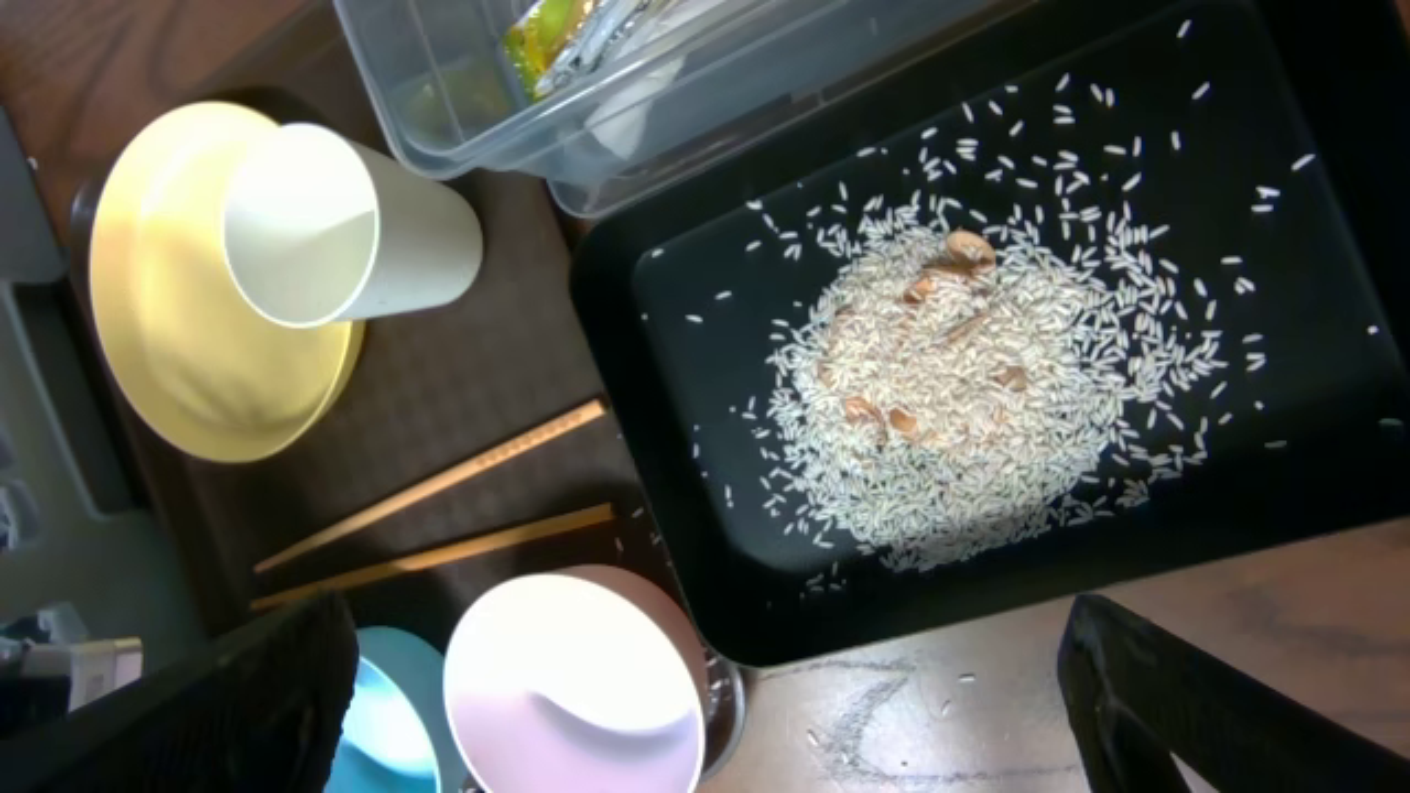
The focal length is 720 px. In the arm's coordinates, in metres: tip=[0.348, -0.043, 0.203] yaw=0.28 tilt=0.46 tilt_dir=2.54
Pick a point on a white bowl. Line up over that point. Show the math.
White bowl: pixel (576, 657)
Where the gripper would land: (854, 439)
Gap right in the image ≈ -0.126 m
Gap up in the image ≈ -0.110 m
Image right, in the arm's axes = (cos(yaw), sin(yaw)) = (cos(0.28), sin(0.28)) = (0.961, 0.276)
Image up, in the arm's axes = (-sin(yaw), cos(yaw)) = (-0.276, 0.961)
Move = gap right × image right + gap up × image up = -0.126 × (0.961, 0.276) + (-0.110) × (-0.276, 0.961) = (-0.091, -0.140) m
Goal = tip + move = (0.348, -0.043) + (-0.091, -0.140) = (0.257, -0.183) m
Length of the move = √((-0.091)² + (-0.140)²) = 0.167 m
Lined up before the move (within 0.02 m)? 0.167 ≥ 0.02, so no
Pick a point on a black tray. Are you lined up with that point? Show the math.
Black tray: pixel (1305, 62)
Where the gripper would land: (854, 439)
Gap right in the image ≈ 0.143 m
Gap up in the image ≈ 0.133 m
Image right, in the arm's axes = (cos(yaw), sin(yaw)) = (cos(0.28), sin(0.28)) = (0.961, 0.276)
Image up, in the arm's axes = (-sin(yaw), cos(yaw)) = (-0.276, 0.961)
Move = gap right × image right + gap up × image up = 0.143 × (0.961, 0.276) + 0.133 × (-0.276, 0.961) = (0.101, 0.167) m
Goal = tip + move = (0.348, -0.043) + (0.101, 0.167) = (0.449, 0.124) m
Length of the move = √(0.101² + 0.167²) = 0.195 m
Lined up (within 0.02 m)? 0.195 ≥ 0.02, so no
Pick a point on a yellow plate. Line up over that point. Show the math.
Yellow plate: pixel (232, 382)
Where the gripper would land: (854, 439)
Gap right in the image ≈ -0.336 m
Gap up in the image ≈ 0.015 m
Image right, in the arm's axes = (cos(yaw), sin(yaw)) = (cos(0.28), sin(0.28)) = (0.961, 0.276)
Image up, in the arm's axes = (-sin(yaw), cos(yaw)) = (-0.276, 0.961)
Move = gap right × image right + gap up × image up = -0.336 × (0.961, 0.276) + 0.015 × (-0.276, 0.961) = (-0.327, -0.078) m
Goal = tip + move = (0.348, -0.043) + (-0.327, -0.078) = (0.021, -0.121) m
Length of the move = √((-0.327)² + (-0.078)²) = 0.336 m
Lined up before the move (within 0.02 m)? 0.336 ≥ 0.02, so no
